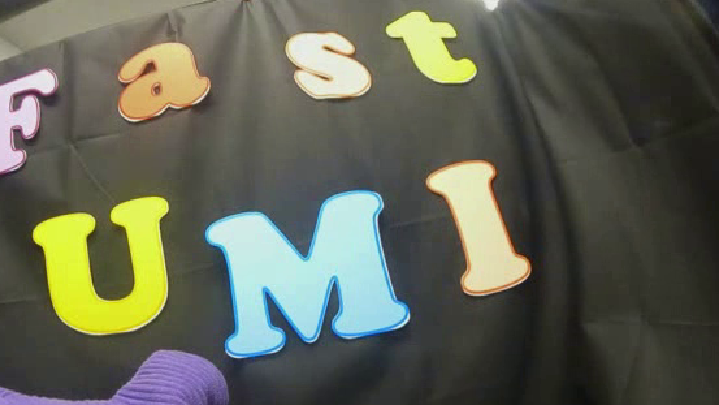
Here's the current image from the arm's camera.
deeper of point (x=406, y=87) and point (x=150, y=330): point (x=406, y=87)
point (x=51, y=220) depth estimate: 732 mm
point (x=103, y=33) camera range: 939 mm
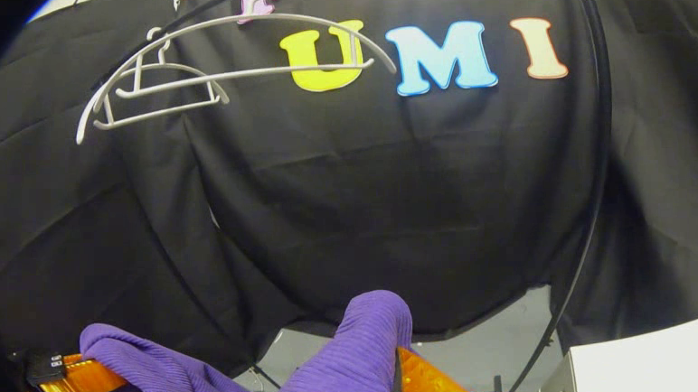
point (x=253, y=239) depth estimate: 1198 mm
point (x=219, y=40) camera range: 1010 mm
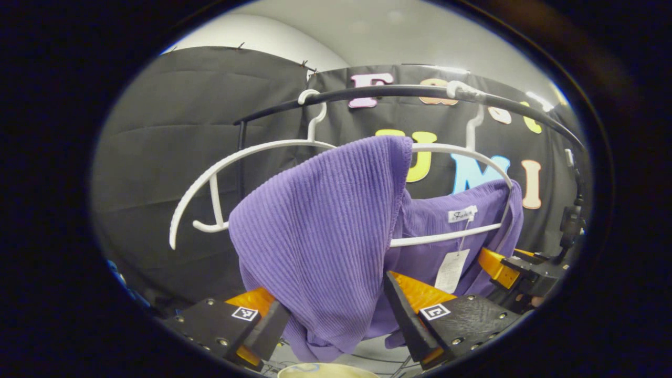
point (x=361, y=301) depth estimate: 99 mm
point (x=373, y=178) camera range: 104 mm
